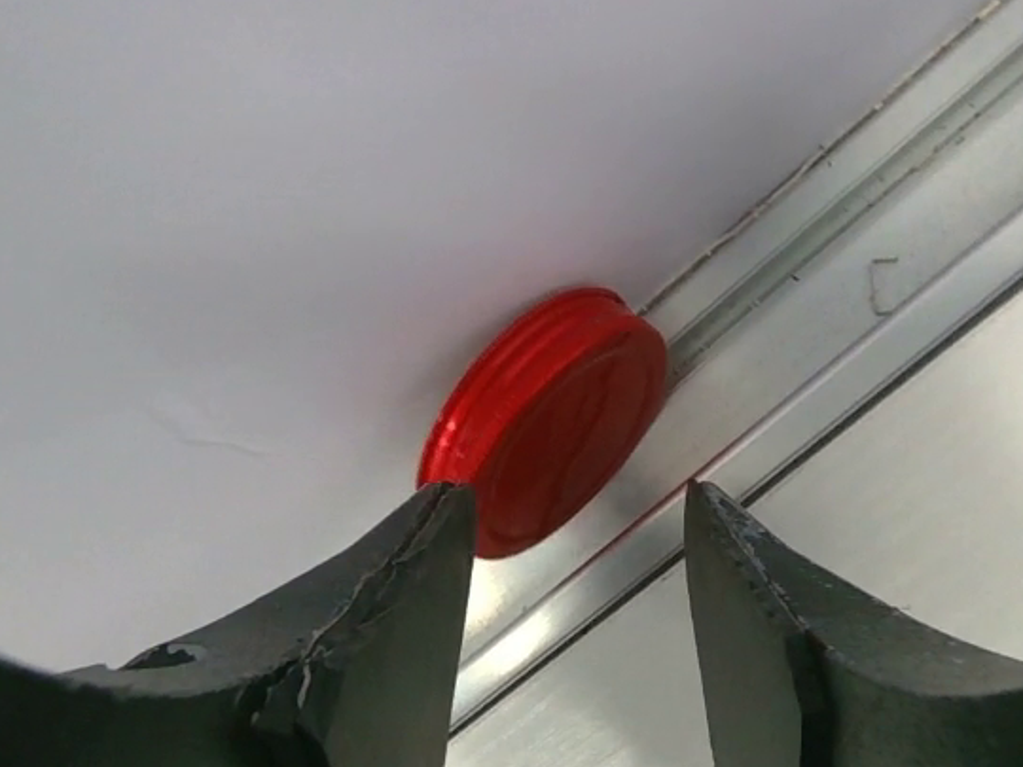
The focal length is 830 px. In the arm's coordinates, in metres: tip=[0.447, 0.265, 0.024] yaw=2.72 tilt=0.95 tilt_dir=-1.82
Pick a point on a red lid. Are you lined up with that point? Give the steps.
Red lid: at (554, 402)
Where the gripper would land if it went straight down: (615, 493)
Gap right in the picture ~ -0.005 m
Gap up in the picture ~ 0.019 m
Picture right, in the arm's axes = (cos(yaw), sin(yaw)) = (cos(2.72), sin(2.72)) = (-0.912, 0.409)
Picture up, in the arm's axes = (-sin(yaw), cos(yaw)) = (-0.409, -0.912)
Move = gap right * picture right + gap up * picture up = -0.005 * (-0.912, 0.409) + 0.019 * (-0.409, -0.912) = (-0.003, -0.019) m
Goal = tip + move = (0.447, 0.265) + (-0.003, -0.019) = (0.444, 0.246) m
Distance to move = sqrt((-0.003)**2 + (-0.019)**2) = 0.019 m
Lined up (within 0.02 m)? 0.019 < 0.02, so yes
